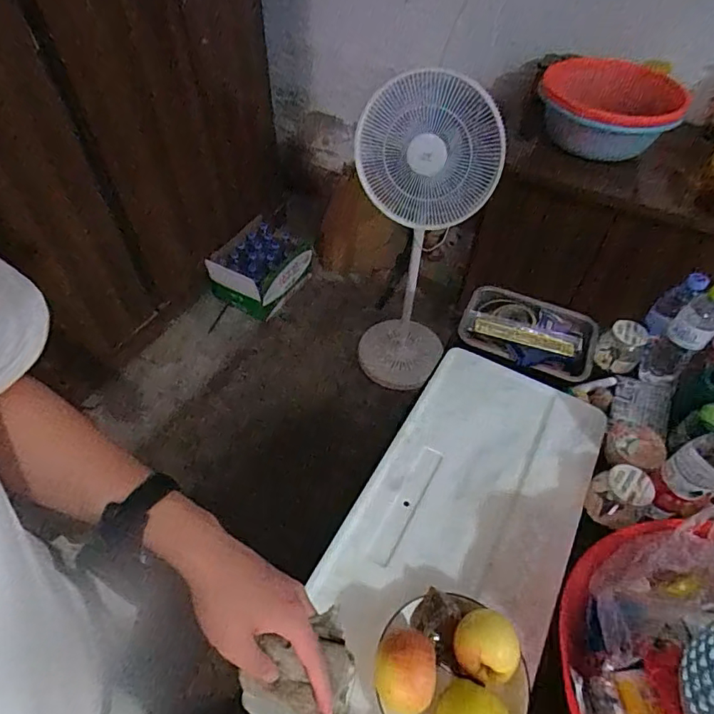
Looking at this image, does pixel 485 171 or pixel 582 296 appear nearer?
pixel 485 171

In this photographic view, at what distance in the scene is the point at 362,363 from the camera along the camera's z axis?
6.202 ft

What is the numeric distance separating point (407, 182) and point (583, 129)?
0.48m

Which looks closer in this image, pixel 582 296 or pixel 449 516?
pixel 449 516

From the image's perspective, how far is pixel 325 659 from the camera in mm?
407

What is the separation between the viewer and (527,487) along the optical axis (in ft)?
2.42

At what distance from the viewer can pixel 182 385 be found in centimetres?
178.2

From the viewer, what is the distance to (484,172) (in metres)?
1.18

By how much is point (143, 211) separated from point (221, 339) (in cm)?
52.8

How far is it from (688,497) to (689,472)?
0.04 metres

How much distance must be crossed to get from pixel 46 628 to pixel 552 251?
1598 mm

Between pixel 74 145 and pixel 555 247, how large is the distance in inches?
57.28

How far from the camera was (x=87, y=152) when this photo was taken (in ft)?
4.53

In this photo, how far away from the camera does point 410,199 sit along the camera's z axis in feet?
4.14

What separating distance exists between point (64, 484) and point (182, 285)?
66.42 inches

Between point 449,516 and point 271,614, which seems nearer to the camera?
point 271,614

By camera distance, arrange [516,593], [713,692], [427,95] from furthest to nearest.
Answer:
[427,95]
[516,593]
[713,692]

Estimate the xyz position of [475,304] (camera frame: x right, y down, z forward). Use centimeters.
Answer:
(25.2, -11.1, 101.8)

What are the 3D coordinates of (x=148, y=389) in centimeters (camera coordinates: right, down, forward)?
(-77.1, 12.0, 177.6)

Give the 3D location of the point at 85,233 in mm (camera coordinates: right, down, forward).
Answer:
(-895, -408, 1585)

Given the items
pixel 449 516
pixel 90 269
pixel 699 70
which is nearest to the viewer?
pixel 449 516

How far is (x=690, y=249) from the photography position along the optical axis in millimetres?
1337

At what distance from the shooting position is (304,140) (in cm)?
228.7
